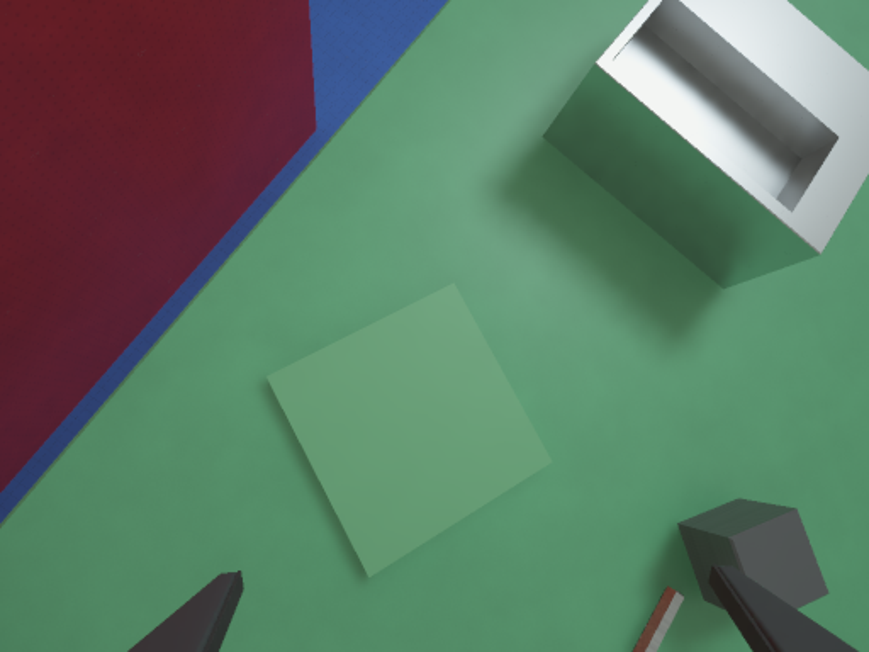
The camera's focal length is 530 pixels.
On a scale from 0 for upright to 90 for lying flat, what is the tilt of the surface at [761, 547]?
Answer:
Roughly 90 deg.
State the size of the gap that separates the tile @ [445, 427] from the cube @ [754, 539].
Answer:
Roughly 7.7cm.
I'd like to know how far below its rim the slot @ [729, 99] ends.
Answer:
Roughly 2.2cm.
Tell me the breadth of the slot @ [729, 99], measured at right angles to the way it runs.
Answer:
Roughly 5.4cm.
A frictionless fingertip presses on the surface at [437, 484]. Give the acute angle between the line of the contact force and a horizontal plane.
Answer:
Roughly 90 deg.
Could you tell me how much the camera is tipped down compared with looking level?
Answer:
Roughly 75 deg.
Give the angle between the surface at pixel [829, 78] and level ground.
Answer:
Roughly 0 deg.
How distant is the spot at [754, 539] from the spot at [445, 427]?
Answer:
Roughly 15.0cm.
